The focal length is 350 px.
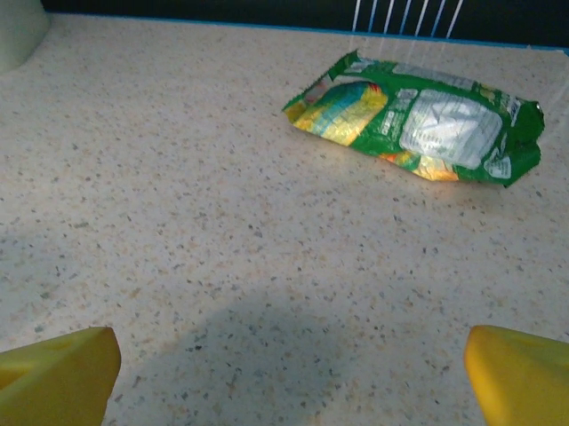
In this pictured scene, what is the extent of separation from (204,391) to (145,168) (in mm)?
148

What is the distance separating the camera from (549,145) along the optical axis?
26.5cm

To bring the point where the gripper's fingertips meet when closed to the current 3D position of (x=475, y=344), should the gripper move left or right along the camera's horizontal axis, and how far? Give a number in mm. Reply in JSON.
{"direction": "right", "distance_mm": 47}

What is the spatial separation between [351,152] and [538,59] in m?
0.27

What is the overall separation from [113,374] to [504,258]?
0.654ft

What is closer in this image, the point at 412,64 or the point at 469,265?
the point at 469,265

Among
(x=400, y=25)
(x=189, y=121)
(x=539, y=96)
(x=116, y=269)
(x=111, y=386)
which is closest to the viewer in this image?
(x=111, y=386)

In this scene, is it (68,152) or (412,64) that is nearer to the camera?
(68,152)

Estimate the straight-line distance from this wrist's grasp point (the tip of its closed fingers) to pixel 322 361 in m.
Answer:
0.07

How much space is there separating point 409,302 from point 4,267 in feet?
0.69

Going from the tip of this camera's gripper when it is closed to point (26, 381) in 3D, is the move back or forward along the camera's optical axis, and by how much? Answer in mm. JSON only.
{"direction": "back", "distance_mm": 29}

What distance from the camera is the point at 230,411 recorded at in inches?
5.56

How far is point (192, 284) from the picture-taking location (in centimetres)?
17.7

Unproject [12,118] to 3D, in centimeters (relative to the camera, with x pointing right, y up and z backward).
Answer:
(-20.6, 7.4, -25.9)

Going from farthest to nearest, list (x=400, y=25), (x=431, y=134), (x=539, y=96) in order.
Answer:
(x=400, y=25)
(x=539, y=96)
(x=431, y=134)

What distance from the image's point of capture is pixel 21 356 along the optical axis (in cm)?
7.4

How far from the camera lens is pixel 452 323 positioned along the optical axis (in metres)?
0.17

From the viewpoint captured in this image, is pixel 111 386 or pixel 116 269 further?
pixel 116 269

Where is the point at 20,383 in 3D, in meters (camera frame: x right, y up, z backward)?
(-0.049, -0.031, -0.063)

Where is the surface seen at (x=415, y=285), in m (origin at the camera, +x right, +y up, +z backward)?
(0.068, -0.036, -0.182)

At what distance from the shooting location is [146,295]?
17.2cm

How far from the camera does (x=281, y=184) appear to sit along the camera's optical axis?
226mm

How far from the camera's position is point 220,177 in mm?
228

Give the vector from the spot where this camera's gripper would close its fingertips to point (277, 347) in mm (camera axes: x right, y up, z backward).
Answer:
(-5, -25, -66)

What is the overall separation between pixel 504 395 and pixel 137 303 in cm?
15.3

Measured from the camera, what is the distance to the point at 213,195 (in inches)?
8.55

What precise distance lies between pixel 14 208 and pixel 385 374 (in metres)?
0.22
